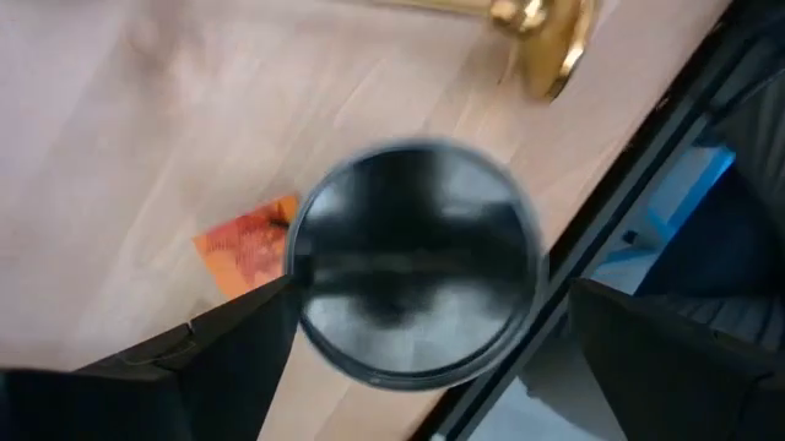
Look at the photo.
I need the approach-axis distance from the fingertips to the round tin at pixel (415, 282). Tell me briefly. Looks like 0.5 inches.
